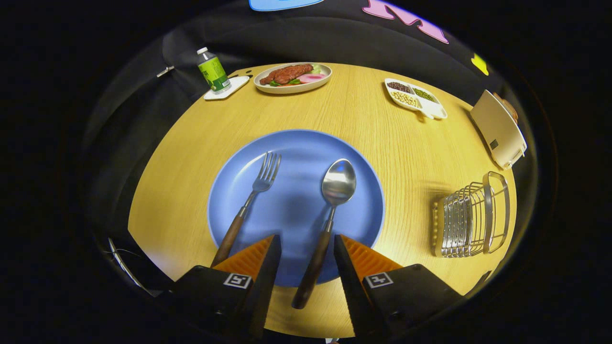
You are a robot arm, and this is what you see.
1. Is the tabletop @ column 363, row 114 or the blue plate @ column 296, row 143 the nearer one?
blue plate
2. What is the distance between the tabletop @ column 363, row 114 and the blue plate @ column 296, row 143, measured point to point in cm?
14.2
3. How far would I have to move to get from point column 271, row 221 to point column 267, row 64 in a straight line in cm?
67.5
4. Figure out whether point column 400, row 190 or point column 222, row 111 is nearer the camera.
point column 400, row 190
5. Point column 300, row 225 closer than 8 cm to the lens?
No
6. Can you estimate how far point column 222, row 111 is from point column 234, row 282 in cm?
38.0
7. distance camera point column 267, row 64
Answer in cm.
46.2
8. Camera distance of point column 234, row 282 in cm?
5.9
